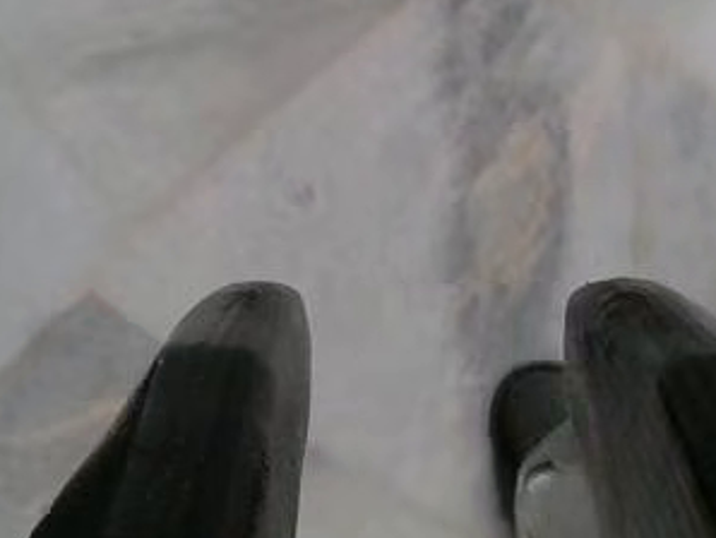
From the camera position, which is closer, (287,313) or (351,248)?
(287,313)

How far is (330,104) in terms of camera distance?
0.632 metres

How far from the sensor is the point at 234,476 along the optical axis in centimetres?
6.4

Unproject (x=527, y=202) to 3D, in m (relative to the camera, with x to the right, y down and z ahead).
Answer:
(0.108, -0.042, 0.625)

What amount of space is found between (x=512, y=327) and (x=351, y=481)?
0.476 feet

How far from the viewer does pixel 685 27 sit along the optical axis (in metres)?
0.612

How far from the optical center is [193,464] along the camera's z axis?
0.065 meters

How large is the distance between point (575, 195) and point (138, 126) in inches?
11.37

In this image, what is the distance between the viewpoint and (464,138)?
626mm

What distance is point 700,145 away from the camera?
2.020 ft

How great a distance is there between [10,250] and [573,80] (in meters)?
0.387

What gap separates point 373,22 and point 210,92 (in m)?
0.116

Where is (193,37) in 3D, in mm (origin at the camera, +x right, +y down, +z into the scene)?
(-108, -152, 637)

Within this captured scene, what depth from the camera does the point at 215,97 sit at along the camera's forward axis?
25.10 inches

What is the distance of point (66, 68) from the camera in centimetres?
64.7

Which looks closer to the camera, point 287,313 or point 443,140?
point 287,313

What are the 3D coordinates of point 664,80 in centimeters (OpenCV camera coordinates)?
(19.4, -12.0, 61.5)

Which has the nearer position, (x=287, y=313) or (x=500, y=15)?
(x=287, y=313)

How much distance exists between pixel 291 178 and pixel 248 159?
0.031 meters

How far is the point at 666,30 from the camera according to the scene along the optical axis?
2.013ft

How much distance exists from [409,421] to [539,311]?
110 mm
